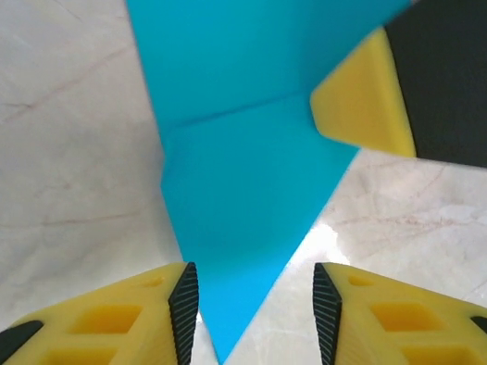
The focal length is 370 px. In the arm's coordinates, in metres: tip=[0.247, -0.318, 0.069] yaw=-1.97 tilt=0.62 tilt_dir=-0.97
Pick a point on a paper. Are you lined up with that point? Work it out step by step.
Paper: pixel (248, 8)
Spot straight below the gripper: (206, 242)
Error right in the image ≈ 0.016 m
Error up in the image ≈ 0.093 m
Image right, in the arm's axes = (cos(yaw), sin(yaw)) = (cos(-1.97), sin(-1.97)) = (-0.389, -0.921)
Image up, in the arm's axes = (-sin(yaw), cos(yaw)) = (0.921, -0.389)
Move = error right * image right + error up * image up = 0.016 * (-0.389, -0.921) + 0.093 * (0.921, -0.389) = (0.079, -0.051) m
Goal = tip + move = (0.247, -0.318) + (0.079, -0.051) = (0.326, -0.369) m
Length of the move = sqrt(0.079^2 + (-0.051)^2) = 0.094 m
Lined up (within 0.02 m)? 0.094 >= 0.02, so no
